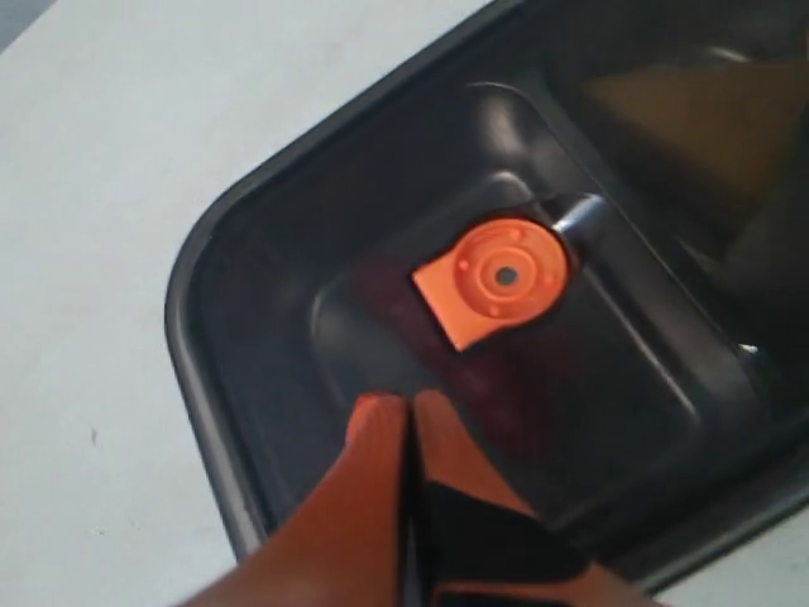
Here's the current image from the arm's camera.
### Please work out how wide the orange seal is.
3.6cm.

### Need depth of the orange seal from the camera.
15.7cm.

